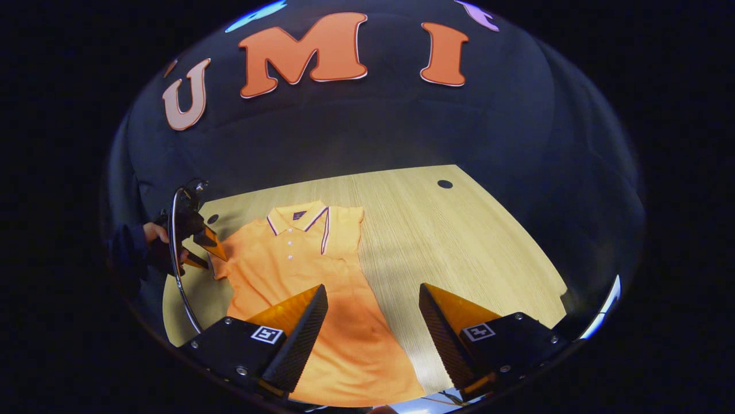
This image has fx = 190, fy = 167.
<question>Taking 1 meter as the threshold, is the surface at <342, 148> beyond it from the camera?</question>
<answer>no</answer>
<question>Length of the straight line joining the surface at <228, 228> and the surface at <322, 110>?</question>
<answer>Around 0.485 meters.</answer>
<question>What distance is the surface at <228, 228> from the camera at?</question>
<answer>It's roughly 0.447 meters from the lens.</answer>
